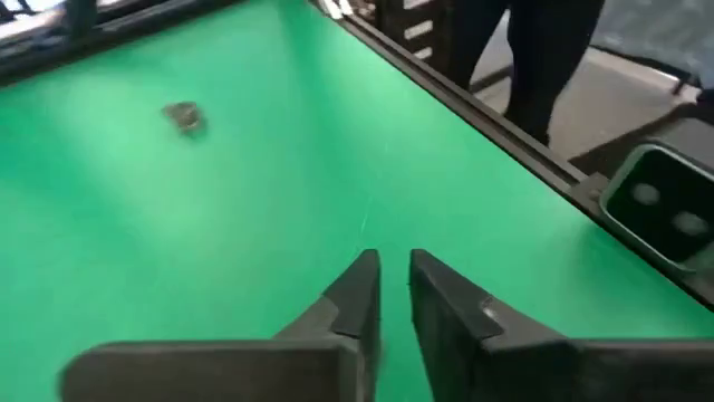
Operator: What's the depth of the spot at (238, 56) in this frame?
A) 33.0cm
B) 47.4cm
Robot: A) 33.0cm
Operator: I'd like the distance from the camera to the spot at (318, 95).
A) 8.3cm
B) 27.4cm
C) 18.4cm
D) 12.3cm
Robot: B) 27.4cm
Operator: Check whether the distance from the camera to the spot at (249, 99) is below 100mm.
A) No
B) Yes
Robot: A) No
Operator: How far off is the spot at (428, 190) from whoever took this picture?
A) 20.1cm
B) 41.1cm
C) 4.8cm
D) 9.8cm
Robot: A) 20.1cm
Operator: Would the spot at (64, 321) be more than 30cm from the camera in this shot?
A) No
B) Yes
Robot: A) No
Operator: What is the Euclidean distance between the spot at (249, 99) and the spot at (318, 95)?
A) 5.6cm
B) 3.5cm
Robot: A) 5.6cm
